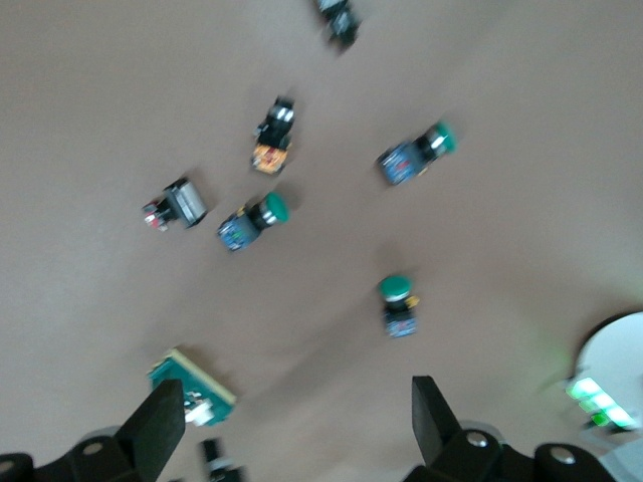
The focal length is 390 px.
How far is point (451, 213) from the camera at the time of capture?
476 millimetres

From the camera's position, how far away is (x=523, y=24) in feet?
1.312

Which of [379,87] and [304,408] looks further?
[304,408]

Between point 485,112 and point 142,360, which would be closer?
point 485,112

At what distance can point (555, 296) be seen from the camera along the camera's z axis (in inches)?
20.96

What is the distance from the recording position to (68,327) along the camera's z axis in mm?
507

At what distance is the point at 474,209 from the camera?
0.476m

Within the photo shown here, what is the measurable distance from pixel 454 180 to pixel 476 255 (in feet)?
0.355

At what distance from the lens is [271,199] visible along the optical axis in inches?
17.03

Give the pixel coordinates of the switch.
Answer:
(190,386)

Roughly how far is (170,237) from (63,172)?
133 millimetres

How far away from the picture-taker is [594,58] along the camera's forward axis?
416 mm

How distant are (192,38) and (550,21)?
1.208 feet

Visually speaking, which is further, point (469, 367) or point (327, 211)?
point (469, 367)

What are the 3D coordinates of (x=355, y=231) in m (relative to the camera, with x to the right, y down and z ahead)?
(0.038, -0.014, 0.478)

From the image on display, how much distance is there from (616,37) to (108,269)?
0.634m

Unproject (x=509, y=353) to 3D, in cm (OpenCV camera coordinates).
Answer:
(27.3, 16.4, 56.7)

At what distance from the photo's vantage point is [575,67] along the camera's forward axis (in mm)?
419
